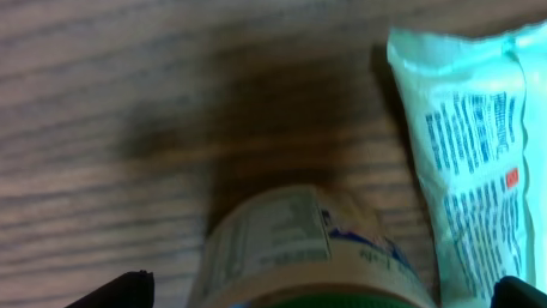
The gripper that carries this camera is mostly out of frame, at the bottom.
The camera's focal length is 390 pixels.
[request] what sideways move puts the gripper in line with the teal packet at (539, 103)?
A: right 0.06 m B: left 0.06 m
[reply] A
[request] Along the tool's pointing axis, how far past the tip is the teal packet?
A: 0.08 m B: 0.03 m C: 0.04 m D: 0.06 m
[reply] B
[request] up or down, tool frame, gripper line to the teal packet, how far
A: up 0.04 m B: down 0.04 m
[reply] A
